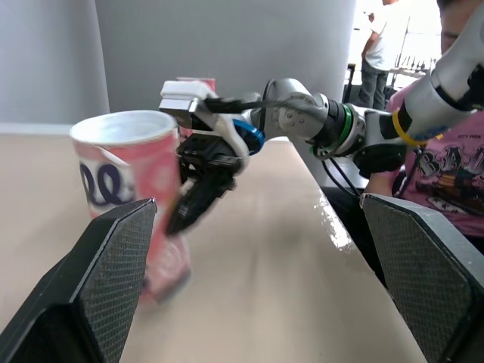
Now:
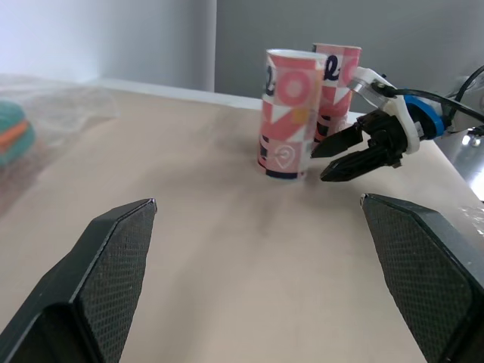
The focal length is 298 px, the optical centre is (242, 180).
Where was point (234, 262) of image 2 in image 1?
hidden
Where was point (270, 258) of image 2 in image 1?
hidden
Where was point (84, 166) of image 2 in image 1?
out of view
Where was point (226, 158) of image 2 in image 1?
hidden
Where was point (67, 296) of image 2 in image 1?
on the gripper
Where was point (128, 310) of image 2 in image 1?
on the gripper
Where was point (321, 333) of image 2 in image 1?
[180, 297]
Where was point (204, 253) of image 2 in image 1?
hidden
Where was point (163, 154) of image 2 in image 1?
[48, 187]
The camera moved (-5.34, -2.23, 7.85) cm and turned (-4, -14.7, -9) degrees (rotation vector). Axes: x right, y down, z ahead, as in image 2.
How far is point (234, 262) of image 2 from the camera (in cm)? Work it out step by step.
Match in image 1: hidden, so can't triangulate
Estimated depth ≈ 24.7 cm
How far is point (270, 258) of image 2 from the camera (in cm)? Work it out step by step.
Match in image 1: hidden, so can't triangulate
Estimated depth ≈ 25.4 cm
